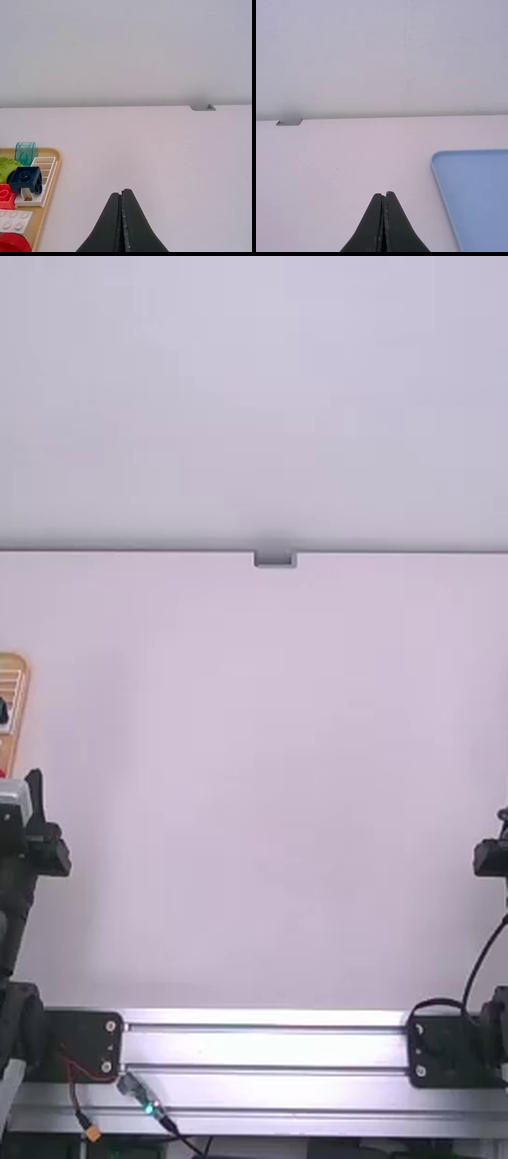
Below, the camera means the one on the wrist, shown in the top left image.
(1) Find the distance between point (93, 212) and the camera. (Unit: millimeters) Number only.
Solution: 293
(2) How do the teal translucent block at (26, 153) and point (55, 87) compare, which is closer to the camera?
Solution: teal translucent block at (26, 153)
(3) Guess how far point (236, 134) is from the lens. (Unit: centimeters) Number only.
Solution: 46.6
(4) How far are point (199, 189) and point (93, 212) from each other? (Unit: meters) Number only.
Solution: 0.173
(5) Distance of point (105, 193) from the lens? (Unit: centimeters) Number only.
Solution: 32.2
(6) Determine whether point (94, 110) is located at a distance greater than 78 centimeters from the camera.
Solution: no
